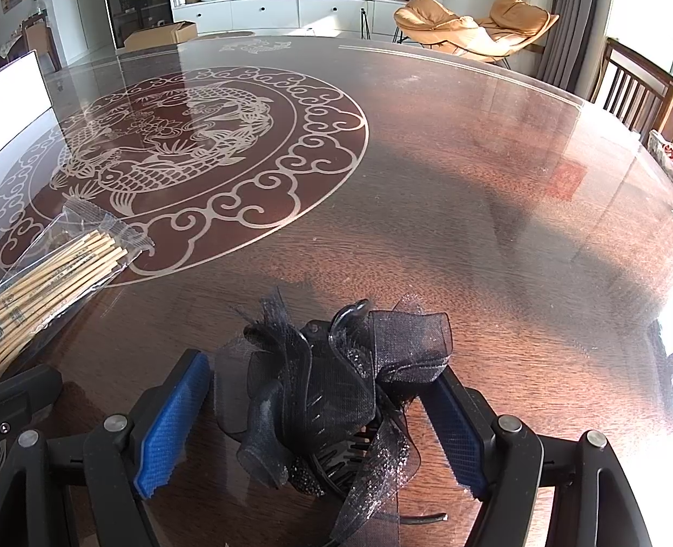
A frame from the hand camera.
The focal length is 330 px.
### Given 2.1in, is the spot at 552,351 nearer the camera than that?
No.

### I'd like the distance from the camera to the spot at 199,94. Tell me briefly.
That's 10.8in.

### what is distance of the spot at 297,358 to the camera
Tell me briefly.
About 3.6in from the camera.

